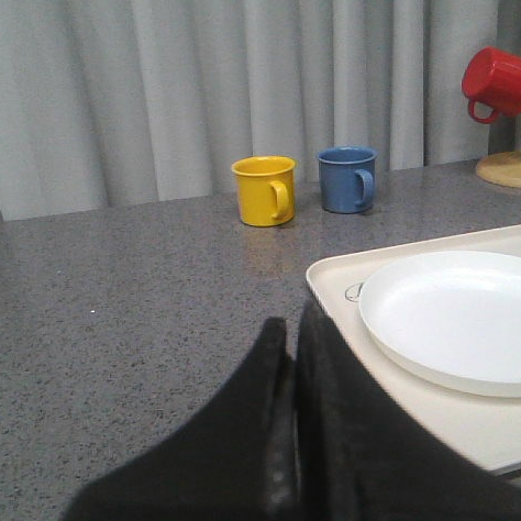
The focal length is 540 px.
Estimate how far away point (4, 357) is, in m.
0.42
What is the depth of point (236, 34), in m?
0.71
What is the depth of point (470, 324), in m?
0.42
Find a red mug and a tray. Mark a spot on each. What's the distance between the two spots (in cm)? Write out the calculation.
Red mug: at (500, 80), depth ≈ 67.1 cm
Tray: at (505, 435), depth ≈ 31.4 cm
Difference in the image plane ≈ 33.1 cm
Depth difference = 67.1 - 31.4 = 35.7 cm
Total distance = √(difference in the image plane² + depth difference²) = √(33.1² + 35.7²) = 48.7 cm
